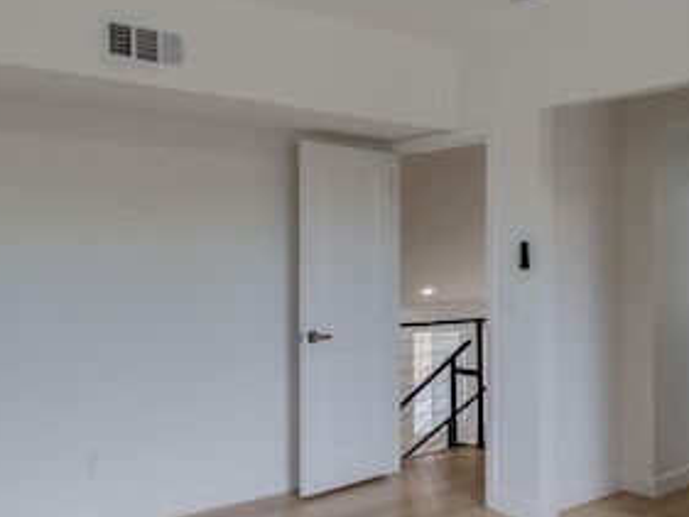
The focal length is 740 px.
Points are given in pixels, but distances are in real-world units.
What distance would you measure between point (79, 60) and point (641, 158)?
327cm

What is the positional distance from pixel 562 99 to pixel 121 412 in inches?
106

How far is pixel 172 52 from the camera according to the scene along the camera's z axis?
119 inches

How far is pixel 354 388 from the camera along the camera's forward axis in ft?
14.8

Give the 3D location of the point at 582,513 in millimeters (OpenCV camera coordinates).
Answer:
(1216, 1358, 4268)

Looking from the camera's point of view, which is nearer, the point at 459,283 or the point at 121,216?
the point at 121,216

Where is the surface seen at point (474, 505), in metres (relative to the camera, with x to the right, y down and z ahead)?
(0.68, 1.36, 4.29)

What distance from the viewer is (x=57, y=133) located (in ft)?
10.8

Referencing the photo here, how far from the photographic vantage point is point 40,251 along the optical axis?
3.24 meters

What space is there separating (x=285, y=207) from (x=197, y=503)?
5.69ft

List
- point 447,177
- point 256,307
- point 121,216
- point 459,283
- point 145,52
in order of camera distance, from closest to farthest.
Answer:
point 145,52, point 121,216, point 256,307, point 447,177, point 459,283

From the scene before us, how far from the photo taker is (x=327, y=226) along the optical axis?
14.3 feet

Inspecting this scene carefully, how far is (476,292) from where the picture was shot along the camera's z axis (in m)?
9.04

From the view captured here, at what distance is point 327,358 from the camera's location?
171 inches

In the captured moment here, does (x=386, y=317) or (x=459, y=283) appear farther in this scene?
(x=459, y=283)

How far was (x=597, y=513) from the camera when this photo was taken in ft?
14.0

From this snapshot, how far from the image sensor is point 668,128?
181 inches

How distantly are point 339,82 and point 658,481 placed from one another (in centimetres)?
290

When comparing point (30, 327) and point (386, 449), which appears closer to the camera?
point (30, 327)

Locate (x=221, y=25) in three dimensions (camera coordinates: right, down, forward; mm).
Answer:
(-557, -1040, 3247)

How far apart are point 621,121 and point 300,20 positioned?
212 cm

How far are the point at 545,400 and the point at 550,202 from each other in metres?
1.02

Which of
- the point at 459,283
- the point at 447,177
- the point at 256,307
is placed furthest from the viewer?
the point at 459,283
